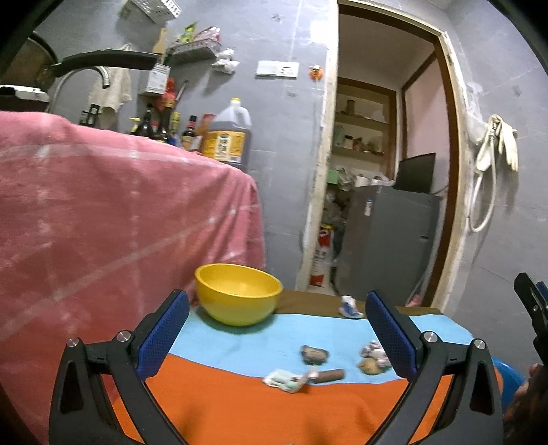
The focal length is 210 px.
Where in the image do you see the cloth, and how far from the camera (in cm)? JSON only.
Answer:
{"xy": [240, 342], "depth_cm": 25.4}

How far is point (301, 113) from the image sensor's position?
27.81 inches

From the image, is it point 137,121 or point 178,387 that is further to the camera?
point 137,121

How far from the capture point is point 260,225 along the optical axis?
667 mm

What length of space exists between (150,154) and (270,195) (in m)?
0.592

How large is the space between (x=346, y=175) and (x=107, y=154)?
1952 millimetres

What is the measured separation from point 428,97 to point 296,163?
1.448m

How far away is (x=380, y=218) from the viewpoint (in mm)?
1072

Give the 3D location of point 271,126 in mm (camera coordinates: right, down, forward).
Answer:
(-12, -391, 726)

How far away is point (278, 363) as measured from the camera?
8.84 inches

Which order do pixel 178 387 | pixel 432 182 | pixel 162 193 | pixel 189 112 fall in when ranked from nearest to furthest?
pixel 178 387 < pixel 162 193 < pixel 189 112 < pixel 432 182

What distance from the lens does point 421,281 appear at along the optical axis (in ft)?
3.439

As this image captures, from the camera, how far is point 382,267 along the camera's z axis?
1.118 metres

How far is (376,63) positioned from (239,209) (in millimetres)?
2118

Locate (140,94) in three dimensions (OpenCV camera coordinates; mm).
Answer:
(-547, -551, 585)

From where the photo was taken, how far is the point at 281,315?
33.6 cm

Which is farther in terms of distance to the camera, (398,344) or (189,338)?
(189,338)

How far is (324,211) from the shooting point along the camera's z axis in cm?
172.4
